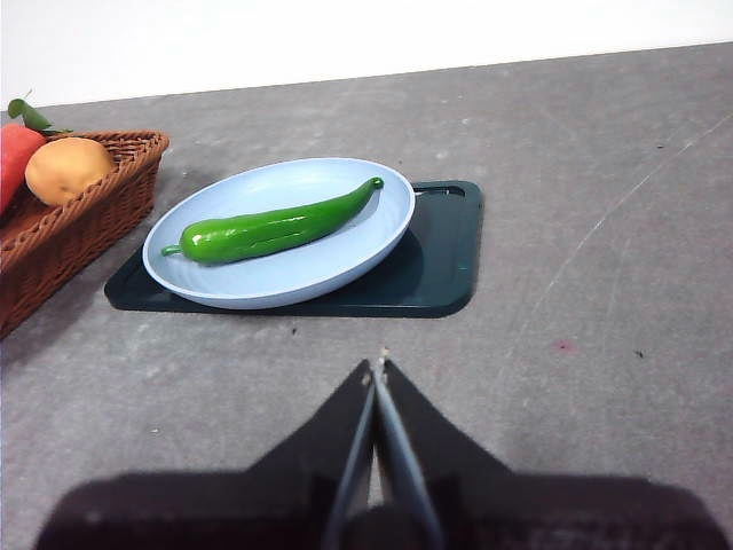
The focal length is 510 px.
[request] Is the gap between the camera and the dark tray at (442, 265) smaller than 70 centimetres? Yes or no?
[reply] Yes
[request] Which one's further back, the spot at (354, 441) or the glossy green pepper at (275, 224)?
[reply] glossy green pepper at (275, 224)
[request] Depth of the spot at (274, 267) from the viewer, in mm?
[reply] 373
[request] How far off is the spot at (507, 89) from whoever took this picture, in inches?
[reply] 23.7
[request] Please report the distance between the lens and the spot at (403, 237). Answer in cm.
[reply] 38.6
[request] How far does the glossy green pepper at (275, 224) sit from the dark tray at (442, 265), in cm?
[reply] 12.4
